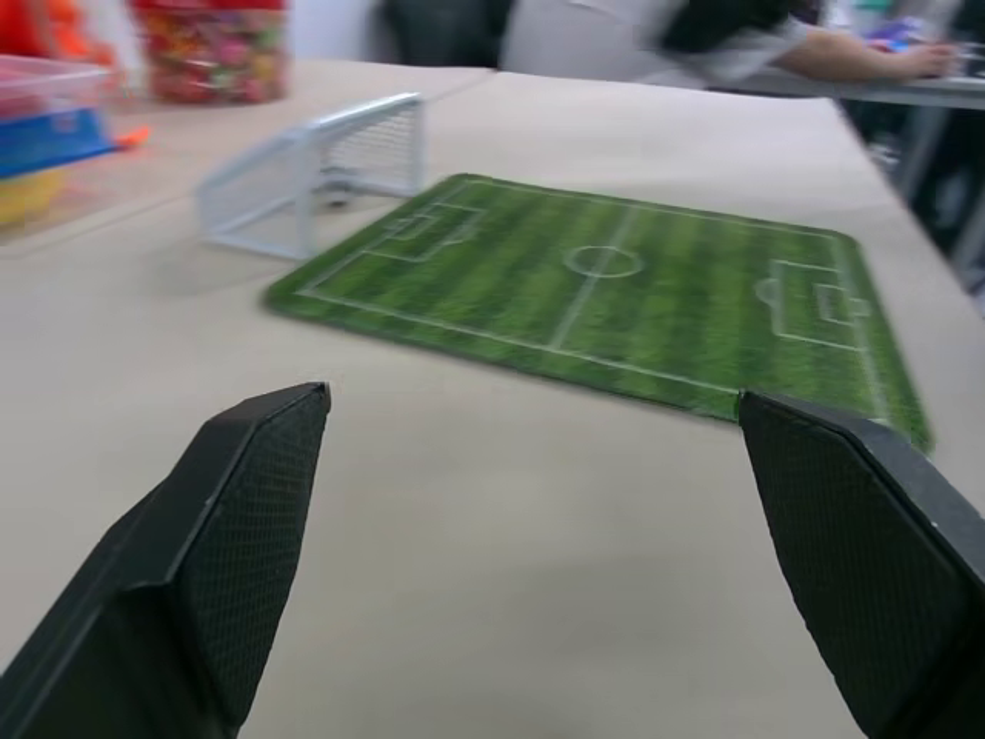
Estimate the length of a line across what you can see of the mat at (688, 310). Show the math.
Real size ≈ 23.4 cm
Endpoints: (327, 251), (898, 345)
Apparent size = √((898 - 327)² + (345 - 251)²) = 579 px
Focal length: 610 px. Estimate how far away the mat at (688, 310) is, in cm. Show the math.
Distance from the camera = focal length · real size / apparent size = 610 · 23.4 / 579 = 24.7 cm
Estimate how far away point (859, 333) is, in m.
0.23
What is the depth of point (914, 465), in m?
0.07
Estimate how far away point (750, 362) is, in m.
0.21
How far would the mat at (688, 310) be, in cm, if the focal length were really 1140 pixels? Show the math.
Distance from the camera = focal length · real size / apparent size = 1140 · 23.4 / 579 = 46.1 cm
